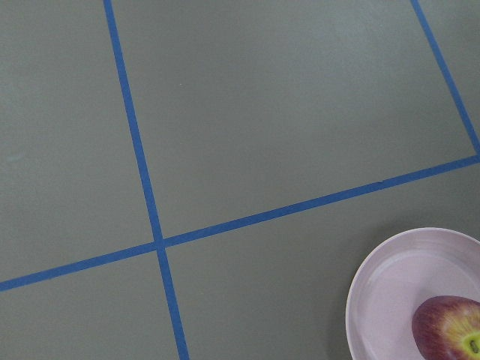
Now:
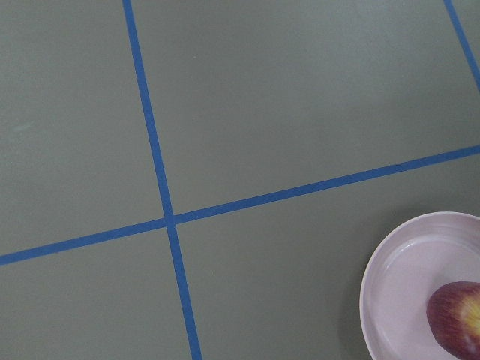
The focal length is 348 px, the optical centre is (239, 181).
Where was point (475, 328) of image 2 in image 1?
[456, 343]
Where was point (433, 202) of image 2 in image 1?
[416, 218]
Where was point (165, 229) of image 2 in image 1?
[155, 252]
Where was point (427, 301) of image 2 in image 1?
[412, 316]
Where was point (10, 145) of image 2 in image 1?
[3, 175]
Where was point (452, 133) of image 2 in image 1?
[432, 149]
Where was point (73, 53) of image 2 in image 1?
[63, 83]
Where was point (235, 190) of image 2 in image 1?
[223, 212]
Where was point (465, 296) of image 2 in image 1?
[446, 311]
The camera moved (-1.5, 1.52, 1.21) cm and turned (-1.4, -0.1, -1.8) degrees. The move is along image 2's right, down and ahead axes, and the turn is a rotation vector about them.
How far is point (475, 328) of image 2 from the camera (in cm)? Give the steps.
Match in image 1: (456, 343)
Lens distortion: small
Without the rotation = (456, 343) rotated by (1.4, 0.1, 1.8) degrees = (449, 340)
Parallax in x = 449 - 475 = -26 px
Pixels from centre = 449 - 239 = 210 px
Depth = (focal length · move right - pixels from centre · move ahead) / parallax = (348 · (-1.5) - 210 · 1.21) / (-26) = (-522 - 254.1) / (-26) = -776.1 / (-26) = 29.9 cm
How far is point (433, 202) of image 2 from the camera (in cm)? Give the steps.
Match in image 1: (416, 218)
Lens distortion: small
Without the rotation = (416, 218) rotated by (1.4, 0.1, 1.8) degrees = (415, 215)
Parallax in x = 415 - 433 = -18 px
Pixels from centre = 415 - 239 = 176 px
Depth = (focal length · move right - pixels from centre · move ahead) / parallax = (348 · (-1.5) - 176 · 1.21) / (-18) = (-522 - 212.96) / (-18) = -734.96 / (-18) = 40.8 cm
